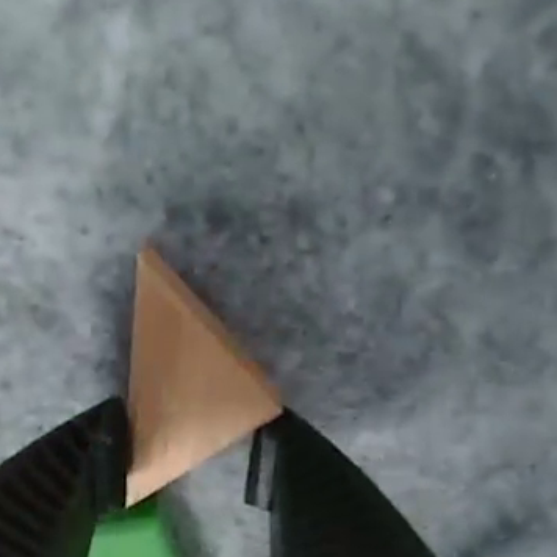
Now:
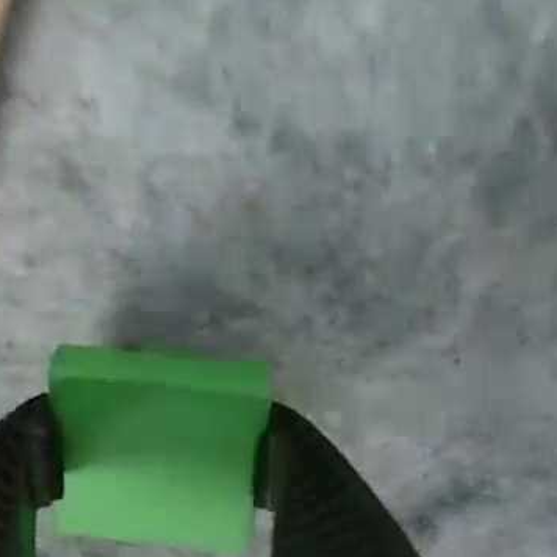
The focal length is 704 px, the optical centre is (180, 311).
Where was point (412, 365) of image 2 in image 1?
[423, 416]
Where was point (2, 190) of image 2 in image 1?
out of view
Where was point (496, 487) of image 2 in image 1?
[547, 520]
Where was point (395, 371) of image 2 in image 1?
[405, 425]
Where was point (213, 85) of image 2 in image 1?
[134, 186]
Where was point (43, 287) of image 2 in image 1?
[20, 406]
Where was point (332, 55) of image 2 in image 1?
[251, 130]
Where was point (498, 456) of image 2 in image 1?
[542, 489]
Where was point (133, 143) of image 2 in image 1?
[69, 257]
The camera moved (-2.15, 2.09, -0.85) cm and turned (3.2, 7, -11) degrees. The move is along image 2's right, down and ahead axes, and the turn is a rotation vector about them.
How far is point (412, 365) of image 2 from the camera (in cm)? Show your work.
In image 1: (423, 416)
Lens distortion: small
Without the rotation = (423, 416) rotated by (-3.2, -7, 11) degrees = (306, 488)
Disparity in y = 488 - 365 = 123 px
Pixels from centre = 488 - 311 = 177 px
Depth = (focal length * move down - pixels from centre * move ahead) / disparity = (704 * 2.09 - 177 * (-0.85)) / 123 = (1471.36 - (-150.45)) / 123 = 1621.81 / 123 = 13.2 cm
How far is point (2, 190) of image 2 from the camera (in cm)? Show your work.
In image 1: out of view, so can't triangulate
Depth ~ 12.0 cm
